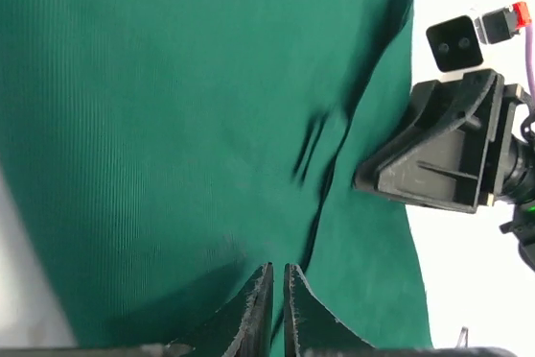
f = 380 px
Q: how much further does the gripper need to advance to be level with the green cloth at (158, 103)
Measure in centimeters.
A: 2.6
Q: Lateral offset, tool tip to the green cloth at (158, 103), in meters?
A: left: 0.038
